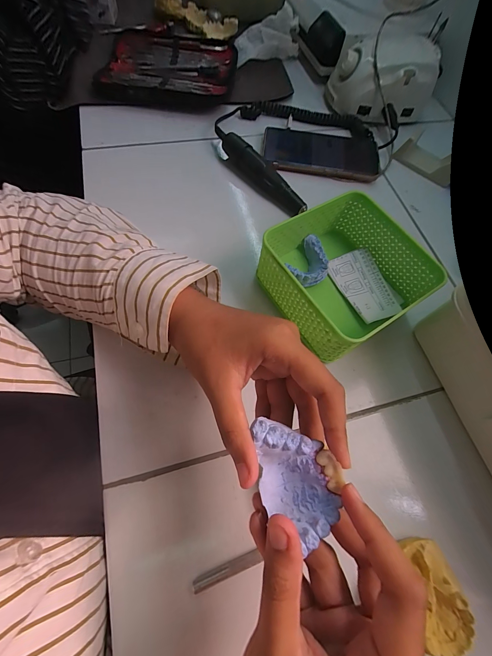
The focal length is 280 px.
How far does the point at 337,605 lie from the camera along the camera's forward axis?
14.1 cm

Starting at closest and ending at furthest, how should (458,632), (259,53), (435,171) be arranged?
1. (458,632)
2. (435,171)
3. (259,53)

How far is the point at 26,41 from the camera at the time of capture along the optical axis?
1.300 feet

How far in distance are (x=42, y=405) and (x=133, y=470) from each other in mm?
89

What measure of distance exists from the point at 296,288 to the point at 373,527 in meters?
0.168

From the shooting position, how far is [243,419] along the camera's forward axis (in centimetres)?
15.4

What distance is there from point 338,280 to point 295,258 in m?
0.053

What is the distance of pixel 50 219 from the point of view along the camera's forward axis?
9.14 inches

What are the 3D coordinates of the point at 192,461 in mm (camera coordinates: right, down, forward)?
(-45, 112, 233)

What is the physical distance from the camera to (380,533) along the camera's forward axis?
0.416 ft

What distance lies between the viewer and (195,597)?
196 millimetres

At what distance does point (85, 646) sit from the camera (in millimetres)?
159

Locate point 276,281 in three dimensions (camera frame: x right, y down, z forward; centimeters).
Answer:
(2.9, -4.4, 26.5)

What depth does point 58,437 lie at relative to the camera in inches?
7.27

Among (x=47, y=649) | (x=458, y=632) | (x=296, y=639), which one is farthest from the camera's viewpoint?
(x=458, y=632)

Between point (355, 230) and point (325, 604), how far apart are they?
316 mm

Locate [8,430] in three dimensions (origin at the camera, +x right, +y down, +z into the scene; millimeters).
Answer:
(-132, 57, 155)

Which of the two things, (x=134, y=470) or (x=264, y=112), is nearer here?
(x=134, y=470)

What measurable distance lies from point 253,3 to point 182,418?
0.727 meters

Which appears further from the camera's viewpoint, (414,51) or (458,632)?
(414,51)

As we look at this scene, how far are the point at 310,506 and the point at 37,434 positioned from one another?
0.547 feet

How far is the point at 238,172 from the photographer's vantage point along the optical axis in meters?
0.375

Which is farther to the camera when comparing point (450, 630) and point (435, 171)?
point (435, 171)
